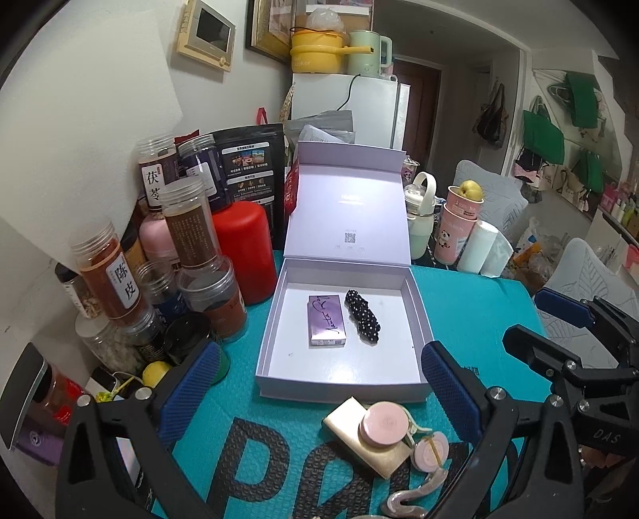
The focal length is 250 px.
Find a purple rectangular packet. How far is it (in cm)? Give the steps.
Location: (326, 320)
Edge pixels: (307, 322), (343, 320)
Size in the image = √((343 - 307)² + (322 - 320)²) = 36 px
Actual size ≈ 5.4 cm
Depth = focal length × actual size / size in the image = 250 × 5.4 / 36 = 37.5 cm
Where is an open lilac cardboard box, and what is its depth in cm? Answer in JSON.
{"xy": [340, 389], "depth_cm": 25.5}
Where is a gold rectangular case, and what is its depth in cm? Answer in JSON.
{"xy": [366, 437], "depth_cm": 20.2}
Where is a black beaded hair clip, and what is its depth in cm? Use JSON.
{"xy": [362, 315], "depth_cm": 36.7}
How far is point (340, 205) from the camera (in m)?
0.454
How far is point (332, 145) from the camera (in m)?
0.453
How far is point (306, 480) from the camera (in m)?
0.198
